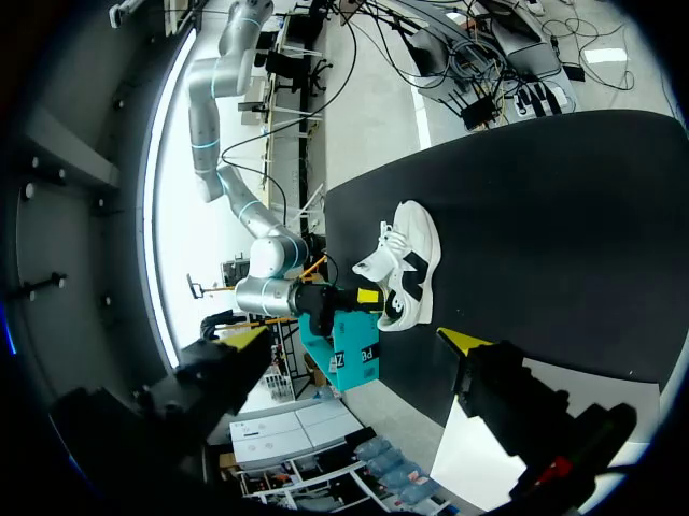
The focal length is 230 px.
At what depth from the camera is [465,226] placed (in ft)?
1.291

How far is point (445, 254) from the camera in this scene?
44.5cm

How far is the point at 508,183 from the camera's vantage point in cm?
29.8

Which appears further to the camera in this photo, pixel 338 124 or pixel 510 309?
pixel 338 124

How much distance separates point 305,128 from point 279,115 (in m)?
0.543

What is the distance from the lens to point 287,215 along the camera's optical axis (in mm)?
3335

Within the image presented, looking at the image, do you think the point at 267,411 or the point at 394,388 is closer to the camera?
the point at 394,388

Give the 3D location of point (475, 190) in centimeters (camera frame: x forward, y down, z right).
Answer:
(36.2, -11.5, 23.2)

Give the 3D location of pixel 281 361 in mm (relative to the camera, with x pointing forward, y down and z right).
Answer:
(3029, 1644, -1030)

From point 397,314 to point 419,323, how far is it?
6.4 centimetres

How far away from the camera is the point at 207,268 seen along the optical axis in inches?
109.91

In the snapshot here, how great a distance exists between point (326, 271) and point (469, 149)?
257.5cm

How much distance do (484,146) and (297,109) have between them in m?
3.771

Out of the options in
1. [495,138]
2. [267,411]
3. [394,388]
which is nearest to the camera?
[495,138]

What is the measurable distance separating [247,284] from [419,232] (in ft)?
1.421

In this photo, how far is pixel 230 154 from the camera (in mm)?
2826

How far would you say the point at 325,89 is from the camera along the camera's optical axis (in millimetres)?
2628

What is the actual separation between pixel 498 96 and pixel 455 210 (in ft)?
2.856

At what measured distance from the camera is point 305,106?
10.530 ft

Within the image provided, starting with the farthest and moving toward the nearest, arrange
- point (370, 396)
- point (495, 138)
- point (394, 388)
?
point (370, 396) > point (394, 388) > point (495, 138)

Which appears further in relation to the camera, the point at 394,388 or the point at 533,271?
the point at 394,388

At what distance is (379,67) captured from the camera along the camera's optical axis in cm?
157.5

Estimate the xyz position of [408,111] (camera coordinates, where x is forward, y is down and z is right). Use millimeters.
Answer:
(1415, -1059, 438)
